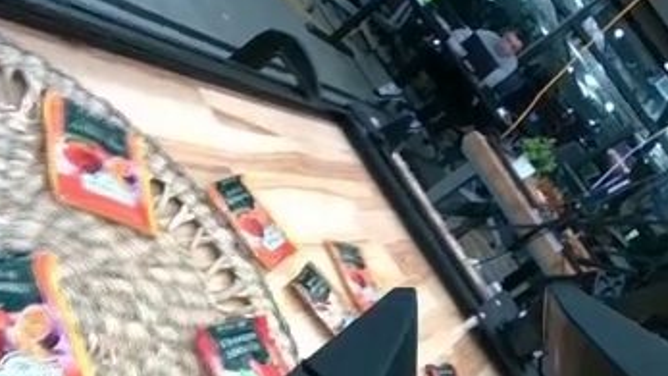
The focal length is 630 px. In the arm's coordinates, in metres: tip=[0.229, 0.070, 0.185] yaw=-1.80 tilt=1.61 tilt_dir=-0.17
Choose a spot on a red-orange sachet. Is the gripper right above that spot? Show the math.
Red-orange sachet: at (4, 363)
Where the gripper would land: below the picture
Gap right in the picture ≈ -0.044 m
Gap up in the picture ≈ 0.099 m
Picture right, in the arm's axes = (cos(yaw), sin(yaw)) = (cos(-1.80), sin(-1.80)) = (-0.227, -0.974)
Picture up, in the arm's axes = (-sin(yaw), cos(yaw)) = (0.974, -0.227)
Move = gap right * picture right + gap up * picture up = -0.044 * (-0.227, -0.974) + 0.099 * (0.974, -0.227) = (0.106, 0.020) m
Target = tip + move = (0.229, 0.070) + (0.106, 0.020) = (0.335, 0.090) m
Length of the move = sqrt(0.106^2 + 0.020^2) = 0.108 m
Lined up (within 0.02 m)? 0.108 >= 0.02, so no
